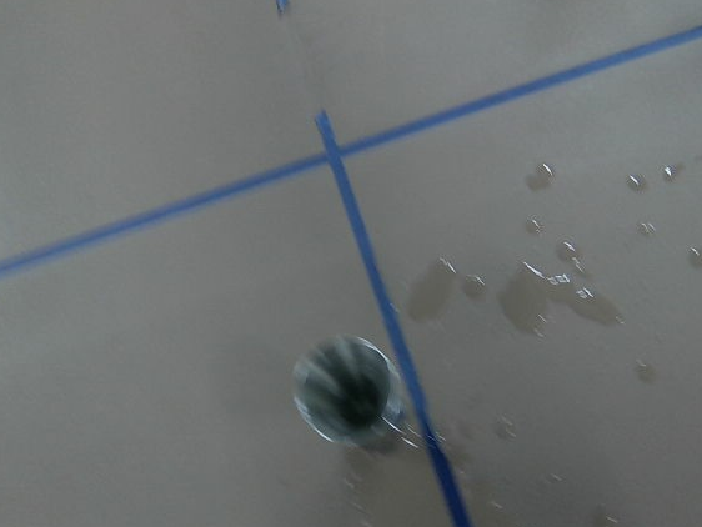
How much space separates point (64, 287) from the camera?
1.468 feet

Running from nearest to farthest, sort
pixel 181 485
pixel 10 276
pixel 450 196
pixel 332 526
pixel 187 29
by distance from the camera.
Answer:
1. pixel 332 526
2. pixel 181 485
3. pixel 450 196
4. pixel 10 276
5. pixel 187 29

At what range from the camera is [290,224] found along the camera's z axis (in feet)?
1.435

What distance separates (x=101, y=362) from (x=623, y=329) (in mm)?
362

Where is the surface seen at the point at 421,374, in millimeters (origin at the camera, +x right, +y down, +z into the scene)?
(47, 74, 384)

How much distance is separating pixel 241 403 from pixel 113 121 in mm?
268

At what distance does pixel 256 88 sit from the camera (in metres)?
0.486

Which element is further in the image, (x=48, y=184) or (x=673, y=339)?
(x=48, y=184)

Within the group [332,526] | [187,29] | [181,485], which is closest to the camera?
[332,526]

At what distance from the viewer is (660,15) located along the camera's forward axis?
0.453 m

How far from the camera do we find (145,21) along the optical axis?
529 millimetres

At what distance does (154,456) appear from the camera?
0.392m

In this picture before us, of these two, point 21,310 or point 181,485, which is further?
point 21,310

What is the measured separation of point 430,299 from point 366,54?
0.216 m

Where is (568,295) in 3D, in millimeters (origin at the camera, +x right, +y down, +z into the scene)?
(147, 22, 388)

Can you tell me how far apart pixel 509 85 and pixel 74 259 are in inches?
14.27

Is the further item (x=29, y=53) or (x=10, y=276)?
(x=29, y=53)

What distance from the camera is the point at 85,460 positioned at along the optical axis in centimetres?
39.9

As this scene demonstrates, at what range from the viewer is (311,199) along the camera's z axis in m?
0.442

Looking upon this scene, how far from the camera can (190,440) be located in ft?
1.286

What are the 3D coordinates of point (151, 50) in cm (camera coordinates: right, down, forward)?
(-17.4, -18.6, 51.6)

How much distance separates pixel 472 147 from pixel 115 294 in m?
0.289

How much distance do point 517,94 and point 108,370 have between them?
0.367m
